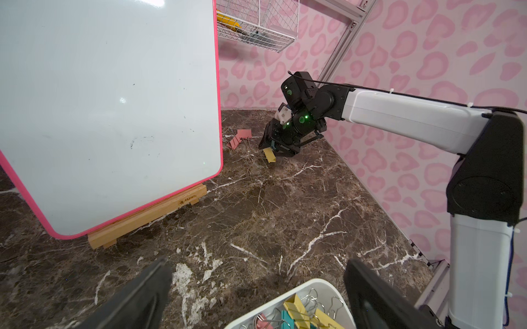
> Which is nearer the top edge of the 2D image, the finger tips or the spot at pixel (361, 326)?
the finger tips
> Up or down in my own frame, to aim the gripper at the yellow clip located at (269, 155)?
down
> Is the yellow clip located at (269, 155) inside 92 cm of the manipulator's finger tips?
yes
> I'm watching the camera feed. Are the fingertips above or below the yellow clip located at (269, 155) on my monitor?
below
